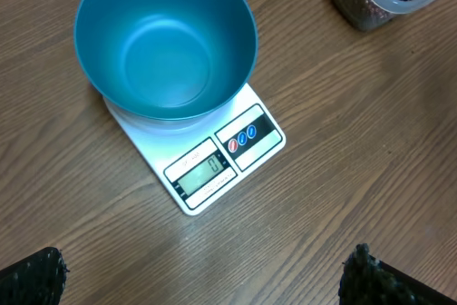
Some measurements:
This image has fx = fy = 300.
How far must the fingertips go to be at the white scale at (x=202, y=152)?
24.1 centimeters in a straight line.
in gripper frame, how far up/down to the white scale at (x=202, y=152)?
You'd move 6.6 centimeters down.
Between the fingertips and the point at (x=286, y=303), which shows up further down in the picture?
In the picture, the point at (x=286, y=303) appears further down.
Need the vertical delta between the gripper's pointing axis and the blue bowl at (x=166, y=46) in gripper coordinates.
4.2 centimeters up.
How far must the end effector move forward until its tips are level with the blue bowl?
Roughly 28.0 centimeters.
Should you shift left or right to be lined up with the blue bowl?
Should be left.
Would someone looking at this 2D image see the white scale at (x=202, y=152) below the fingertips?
No.
